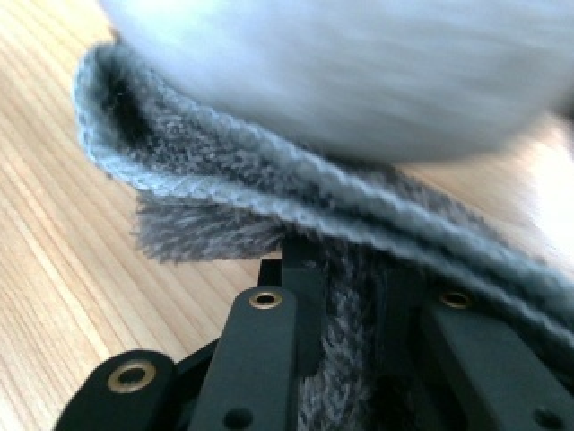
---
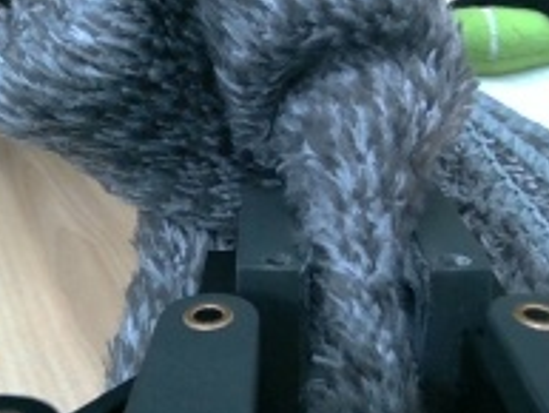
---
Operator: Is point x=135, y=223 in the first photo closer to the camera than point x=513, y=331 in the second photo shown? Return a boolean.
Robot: False
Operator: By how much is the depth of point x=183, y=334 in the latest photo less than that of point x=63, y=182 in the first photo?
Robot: 0.110 m
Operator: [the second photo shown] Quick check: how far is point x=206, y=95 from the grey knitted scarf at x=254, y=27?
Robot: Approximately 0.015 m
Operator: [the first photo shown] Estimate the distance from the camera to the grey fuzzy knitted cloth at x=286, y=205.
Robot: Approximately 0.084 m
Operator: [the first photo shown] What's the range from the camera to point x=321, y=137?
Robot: Approximately 0.080 m
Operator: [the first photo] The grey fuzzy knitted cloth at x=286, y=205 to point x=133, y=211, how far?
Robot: Approximately 0.109 m
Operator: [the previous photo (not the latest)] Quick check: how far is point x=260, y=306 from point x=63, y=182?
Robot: Approximately 0.147 m
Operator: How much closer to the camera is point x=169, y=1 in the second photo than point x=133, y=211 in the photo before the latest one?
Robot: 0.086 m
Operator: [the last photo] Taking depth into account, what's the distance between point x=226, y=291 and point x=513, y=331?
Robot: Approximately 0.035 m
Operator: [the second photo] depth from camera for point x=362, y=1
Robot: Approximately 0.079 m
